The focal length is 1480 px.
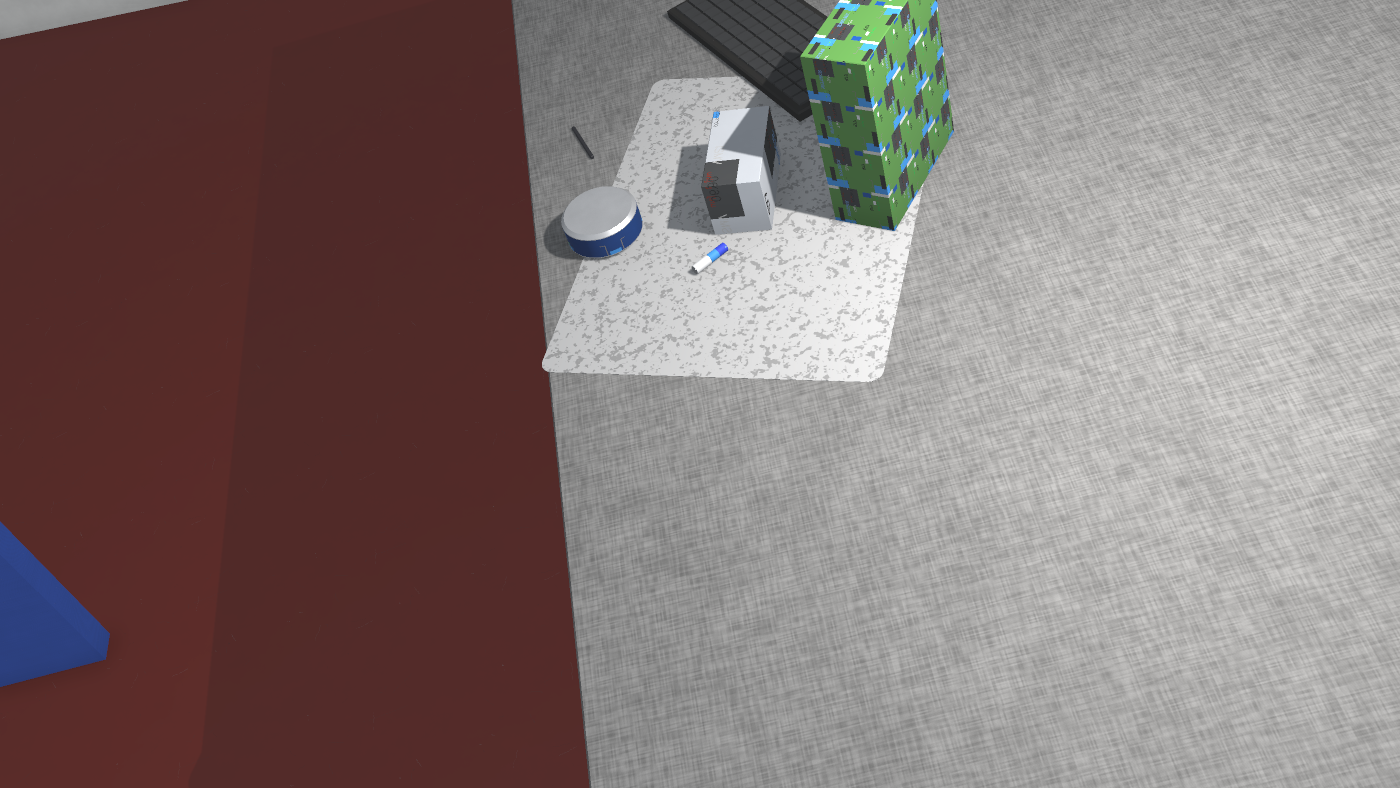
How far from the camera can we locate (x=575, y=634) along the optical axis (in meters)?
1.29

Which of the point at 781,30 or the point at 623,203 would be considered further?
the point at 781,30

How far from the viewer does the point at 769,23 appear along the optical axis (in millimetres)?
1792

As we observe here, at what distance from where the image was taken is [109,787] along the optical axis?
2.44m

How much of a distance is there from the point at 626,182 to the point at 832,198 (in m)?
0.27

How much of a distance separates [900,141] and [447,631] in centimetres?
134.8

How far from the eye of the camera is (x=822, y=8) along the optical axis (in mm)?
1817

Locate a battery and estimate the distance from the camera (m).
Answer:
(709, 258), 1.553 m

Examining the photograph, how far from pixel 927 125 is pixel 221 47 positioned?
2.89m

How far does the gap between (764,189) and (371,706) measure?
1288mm

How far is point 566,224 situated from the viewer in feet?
5.26

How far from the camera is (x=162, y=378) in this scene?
3088mm

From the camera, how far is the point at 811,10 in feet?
5.89

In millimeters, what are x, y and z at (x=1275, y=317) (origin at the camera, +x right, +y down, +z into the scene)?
(522, -69, 1341)

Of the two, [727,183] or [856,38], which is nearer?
[856,38]

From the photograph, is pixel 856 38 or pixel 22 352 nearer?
pixel 856 38

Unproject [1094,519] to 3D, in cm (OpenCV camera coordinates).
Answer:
(33.2, 10.6, 124.5)

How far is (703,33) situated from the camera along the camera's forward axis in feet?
5.96
